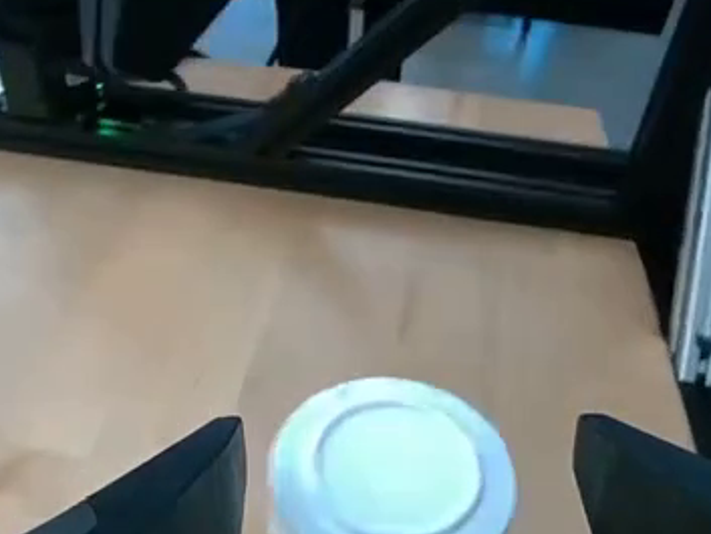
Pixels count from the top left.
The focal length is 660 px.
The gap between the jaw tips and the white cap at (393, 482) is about 1 centimeter.
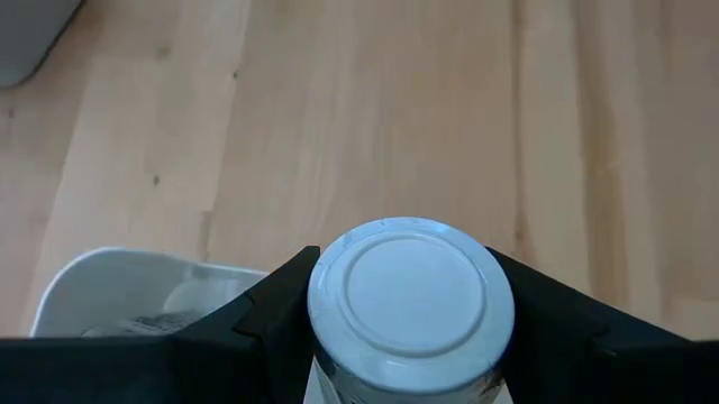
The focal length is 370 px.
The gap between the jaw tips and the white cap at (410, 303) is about 4 centimeters.
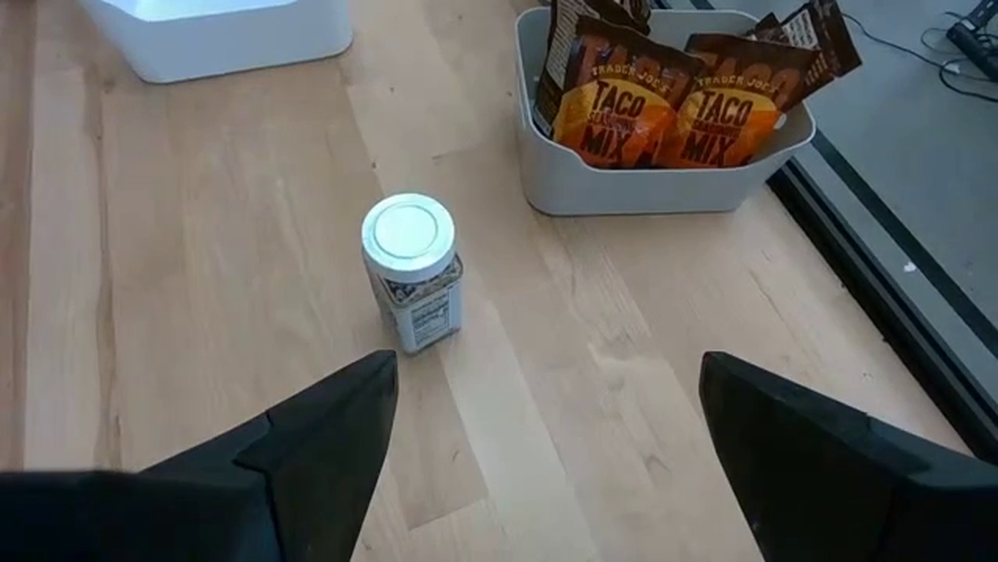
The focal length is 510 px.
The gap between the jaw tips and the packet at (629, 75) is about 26 centimeters.
